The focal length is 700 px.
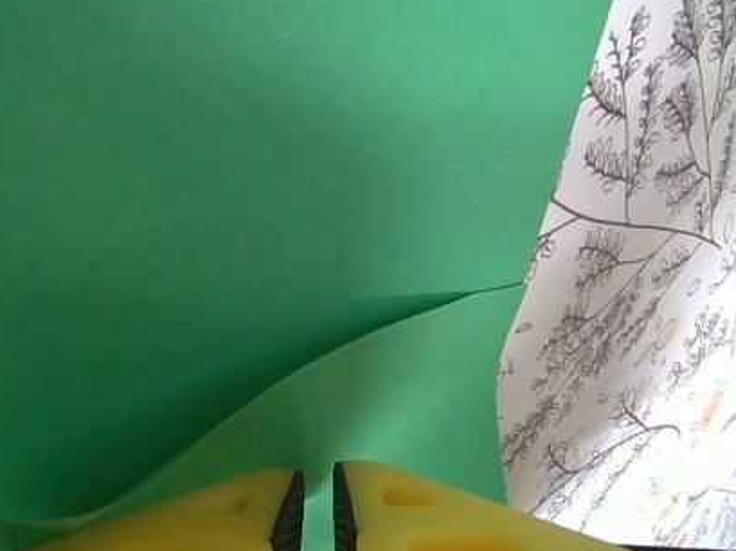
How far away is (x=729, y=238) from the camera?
7.49 inches

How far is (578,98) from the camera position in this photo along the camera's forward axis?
10.6cm

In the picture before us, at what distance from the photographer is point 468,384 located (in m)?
0.117

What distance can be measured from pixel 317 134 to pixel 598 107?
57 millimetres

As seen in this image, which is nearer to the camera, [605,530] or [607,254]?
[607,254]

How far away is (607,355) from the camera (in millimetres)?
162

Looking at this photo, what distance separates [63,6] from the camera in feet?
0.159

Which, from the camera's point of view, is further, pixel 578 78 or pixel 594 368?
pixel 594 368

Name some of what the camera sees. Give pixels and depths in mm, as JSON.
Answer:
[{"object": "sheet", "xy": [184, 107], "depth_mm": 60}]

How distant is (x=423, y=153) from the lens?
0.086 meters

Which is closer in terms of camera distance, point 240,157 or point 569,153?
point 240,157

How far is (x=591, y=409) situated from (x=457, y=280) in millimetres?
82

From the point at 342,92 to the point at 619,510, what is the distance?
0.199 m

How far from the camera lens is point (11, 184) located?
0.051 metres

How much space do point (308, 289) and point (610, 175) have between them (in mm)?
67

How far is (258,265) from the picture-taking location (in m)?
0.074

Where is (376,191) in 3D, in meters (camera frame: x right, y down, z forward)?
(0.001, -0.010, 0.083)

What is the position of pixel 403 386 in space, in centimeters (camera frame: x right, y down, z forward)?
(0.5, 1.6, 10.4)
